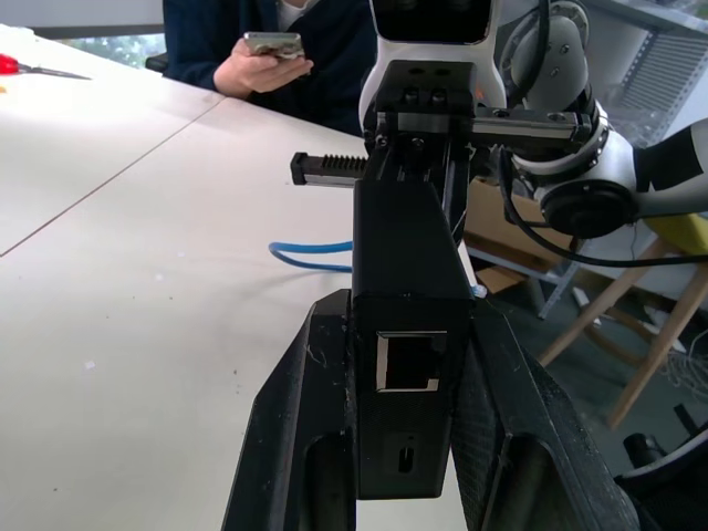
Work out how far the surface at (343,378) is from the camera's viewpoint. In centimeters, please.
about 6.5 cm

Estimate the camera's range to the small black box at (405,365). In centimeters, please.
about 7.7 cm

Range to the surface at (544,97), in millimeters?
about 255 mm

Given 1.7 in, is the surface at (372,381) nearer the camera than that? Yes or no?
no

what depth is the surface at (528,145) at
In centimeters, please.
about 15.9 cm

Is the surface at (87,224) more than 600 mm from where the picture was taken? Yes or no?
no

